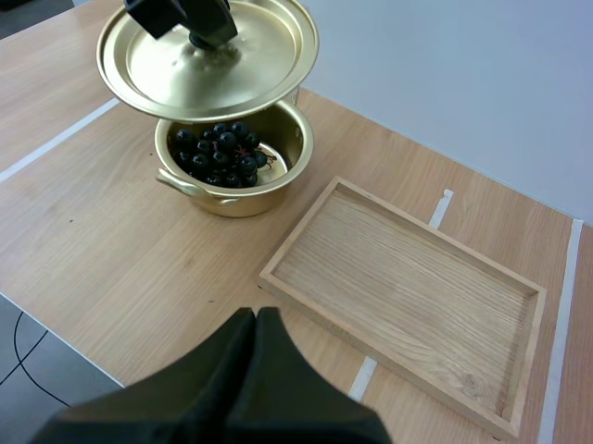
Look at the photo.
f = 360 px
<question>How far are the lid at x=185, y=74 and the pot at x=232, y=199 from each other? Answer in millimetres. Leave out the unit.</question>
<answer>123</answer>
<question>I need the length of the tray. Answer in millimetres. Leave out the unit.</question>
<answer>260</answer>
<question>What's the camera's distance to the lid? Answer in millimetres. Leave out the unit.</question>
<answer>265</answer>
